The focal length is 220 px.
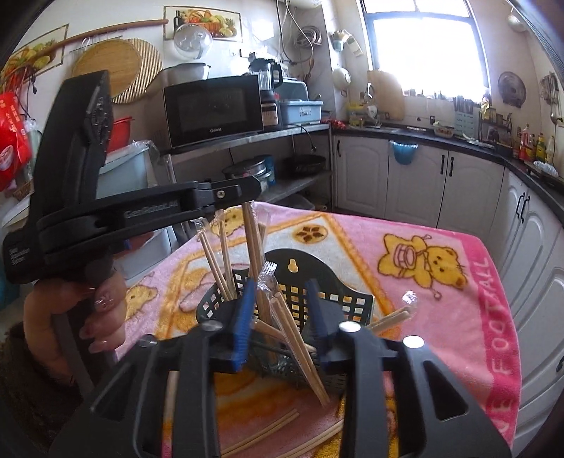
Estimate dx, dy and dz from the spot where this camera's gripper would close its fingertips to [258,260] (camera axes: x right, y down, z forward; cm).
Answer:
(-1.8, -1.4, 4.0)

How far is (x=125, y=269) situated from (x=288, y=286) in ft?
2.644

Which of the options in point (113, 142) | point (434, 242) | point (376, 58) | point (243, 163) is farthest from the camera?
point (376, 58)

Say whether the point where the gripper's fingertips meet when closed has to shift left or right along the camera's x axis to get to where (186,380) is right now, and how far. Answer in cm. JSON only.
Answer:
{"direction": "left", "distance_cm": 2.9}

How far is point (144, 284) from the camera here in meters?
0.426

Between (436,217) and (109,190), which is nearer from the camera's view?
(109,190)

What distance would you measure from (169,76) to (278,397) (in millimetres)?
1001

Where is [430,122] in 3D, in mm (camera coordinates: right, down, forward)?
(1250, -911, 1293)

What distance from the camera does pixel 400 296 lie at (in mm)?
326

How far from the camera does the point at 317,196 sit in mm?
1673

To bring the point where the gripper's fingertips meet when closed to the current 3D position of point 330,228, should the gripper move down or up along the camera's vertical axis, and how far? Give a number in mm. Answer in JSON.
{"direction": "up", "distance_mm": 47}

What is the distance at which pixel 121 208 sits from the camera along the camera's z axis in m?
0.071

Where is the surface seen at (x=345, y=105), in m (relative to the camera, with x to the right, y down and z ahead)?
(0.594, -1.148, 1.665)

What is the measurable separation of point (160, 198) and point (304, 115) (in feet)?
4.633

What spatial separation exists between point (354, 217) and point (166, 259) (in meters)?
0.528

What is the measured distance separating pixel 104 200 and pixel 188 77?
2.930ft

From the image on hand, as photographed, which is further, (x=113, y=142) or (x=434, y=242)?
(x=113, y=142)

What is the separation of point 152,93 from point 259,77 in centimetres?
57.4

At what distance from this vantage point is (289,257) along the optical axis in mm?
217

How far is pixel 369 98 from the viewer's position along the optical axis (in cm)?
131.1

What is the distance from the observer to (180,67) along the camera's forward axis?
0.592 meters

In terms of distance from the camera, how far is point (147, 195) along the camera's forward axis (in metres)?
0.078

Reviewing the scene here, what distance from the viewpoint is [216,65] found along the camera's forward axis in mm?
1009

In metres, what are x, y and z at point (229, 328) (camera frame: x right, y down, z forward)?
(-0.019, 0.038, 0.077)

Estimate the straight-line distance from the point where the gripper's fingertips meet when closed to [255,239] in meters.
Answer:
0.053

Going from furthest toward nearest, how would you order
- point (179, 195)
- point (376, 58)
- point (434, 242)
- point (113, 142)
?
point (376, 58), point (113, 142), point (434, 242), point (179, 195)

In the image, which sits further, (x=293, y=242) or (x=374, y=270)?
(x=293, y=242)
